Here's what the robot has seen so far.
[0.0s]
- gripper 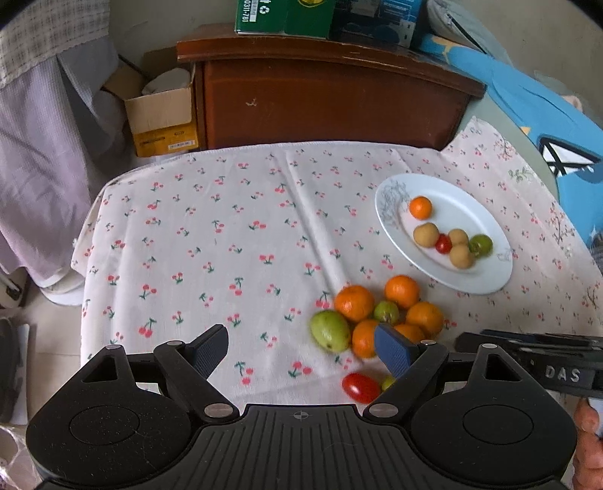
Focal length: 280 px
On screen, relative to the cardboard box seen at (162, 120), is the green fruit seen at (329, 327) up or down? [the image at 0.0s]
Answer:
down
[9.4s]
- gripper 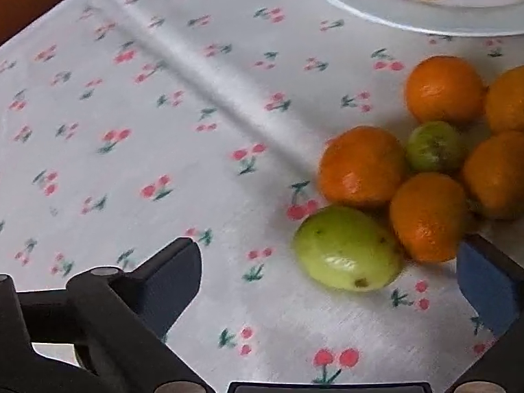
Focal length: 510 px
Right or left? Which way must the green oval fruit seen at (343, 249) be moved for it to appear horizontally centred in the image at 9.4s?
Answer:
left
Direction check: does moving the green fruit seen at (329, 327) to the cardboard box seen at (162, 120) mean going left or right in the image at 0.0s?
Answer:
left
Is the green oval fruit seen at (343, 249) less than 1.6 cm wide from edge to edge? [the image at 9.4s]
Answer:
no
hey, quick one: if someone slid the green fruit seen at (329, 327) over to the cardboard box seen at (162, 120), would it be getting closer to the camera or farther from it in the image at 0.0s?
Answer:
farther
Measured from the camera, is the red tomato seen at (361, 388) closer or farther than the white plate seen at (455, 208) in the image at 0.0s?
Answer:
closer
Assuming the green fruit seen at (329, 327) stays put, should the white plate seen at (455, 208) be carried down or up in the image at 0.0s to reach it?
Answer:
down
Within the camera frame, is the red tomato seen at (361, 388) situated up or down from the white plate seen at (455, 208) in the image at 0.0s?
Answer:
down
